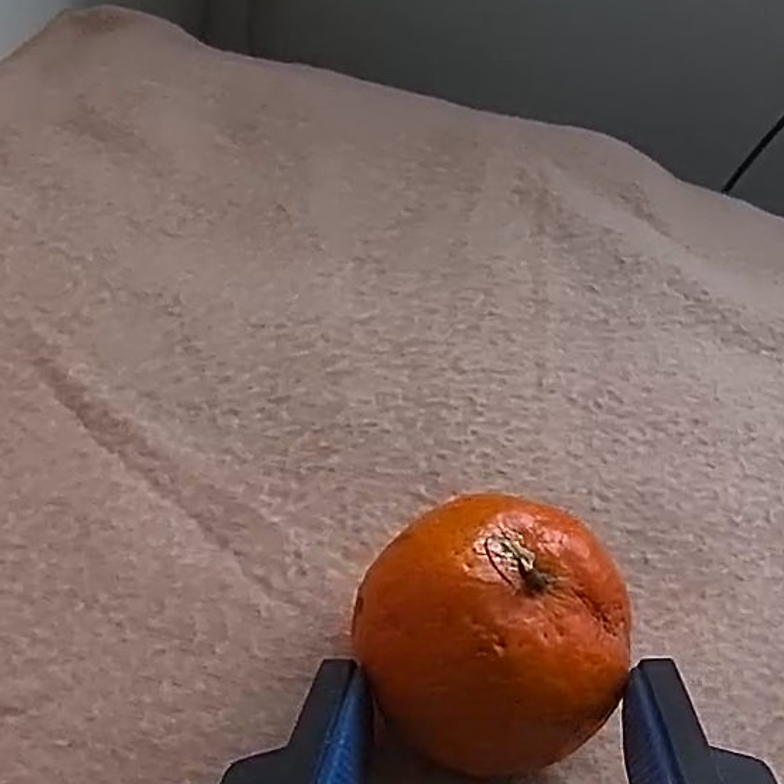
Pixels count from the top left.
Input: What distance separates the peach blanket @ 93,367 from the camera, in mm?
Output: 149 mm from the camera.
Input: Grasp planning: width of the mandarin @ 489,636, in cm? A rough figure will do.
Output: Just about 4 cm.
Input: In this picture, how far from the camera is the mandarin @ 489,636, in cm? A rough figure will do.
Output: 11 cm.
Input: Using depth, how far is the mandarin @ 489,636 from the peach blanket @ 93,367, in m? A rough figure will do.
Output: They're about 0.09 m apart.
